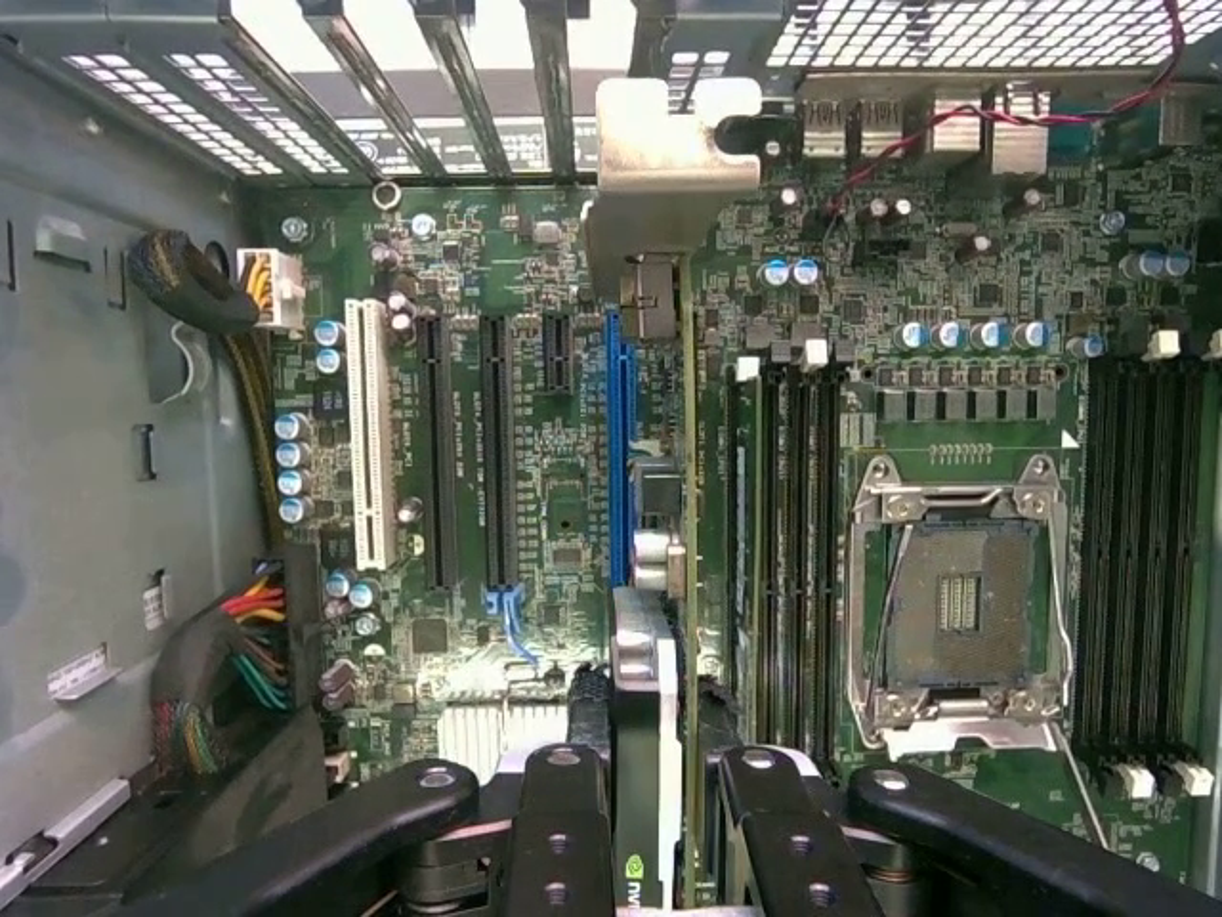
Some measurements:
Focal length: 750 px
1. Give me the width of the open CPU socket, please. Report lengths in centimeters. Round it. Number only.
7
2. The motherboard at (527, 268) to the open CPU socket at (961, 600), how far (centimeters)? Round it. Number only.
19
